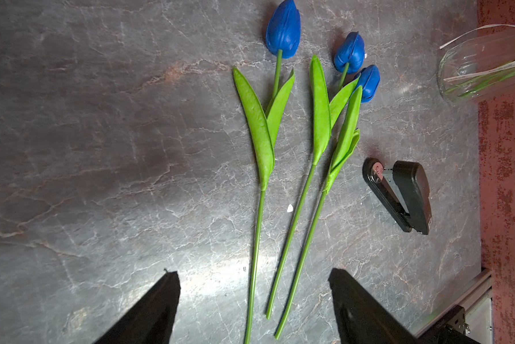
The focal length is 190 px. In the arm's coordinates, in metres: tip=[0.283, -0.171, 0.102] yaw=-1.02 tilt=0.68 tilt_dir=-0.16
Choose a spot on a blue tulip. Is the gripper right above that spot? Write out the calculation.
Blue tulip: pixel (283, 33)
Spot straight below the gripper: (208, 232)
Offset right in the picture: about 0.061 m
Offset up in the picture: about 0.172 m
Picture right, in the arm's axes = (cos(yaw), sin(yaw)) = (cos(-1.02), sin(-1.02)) = (0.523, -0.852)
Picture up, in the arm's axes = (-sin(yaw), cos(yaw)) = (0.852, 0.523)
Move = offset right * picture right + offset up * picture up = 0.061 * (0.523, -0.852) + 0.172 * (0.852, 0.523) = (0.178, 0.038) m
New position = tip + move = (0.283, -0.171) + (0.178, 0.038) = (0.461, -0.133) m
Length of the move = sqrt(0.178^2 + 0.038^2) = 0.182 m
Lined up (within 0.02 m)? 0.182 >= 0.02, so no
